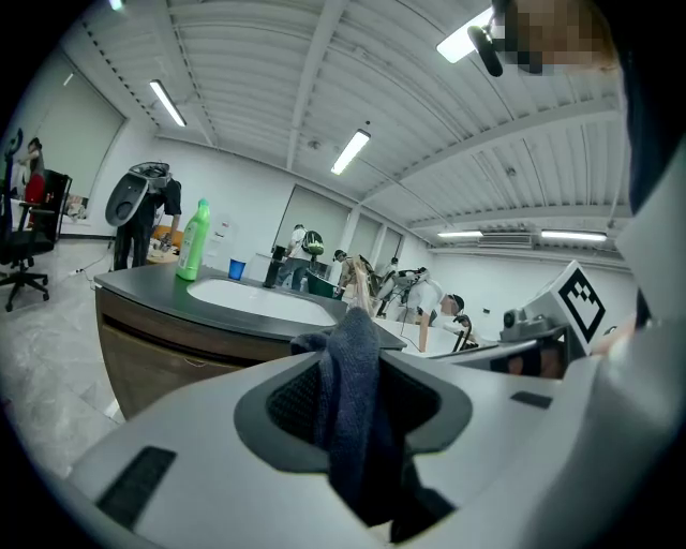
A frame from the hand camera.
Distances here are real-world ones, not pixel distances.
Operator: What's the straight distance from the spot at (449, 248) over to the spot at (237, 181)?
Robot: 5934 millimeters.
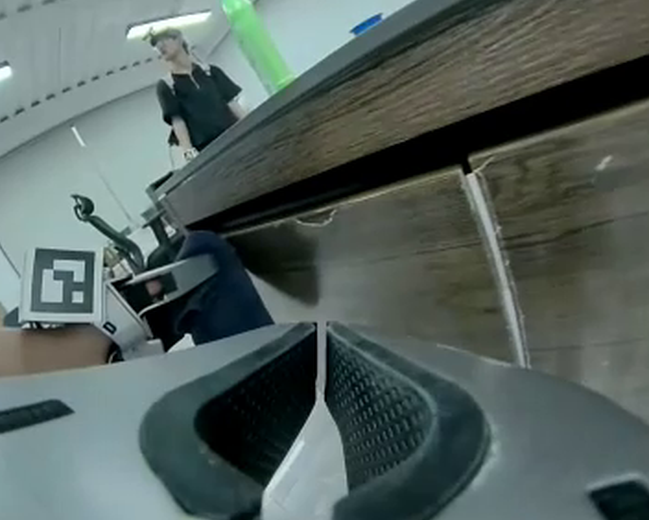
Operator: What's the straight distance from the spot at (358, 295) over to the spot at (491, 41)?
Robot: 237 millimeters.
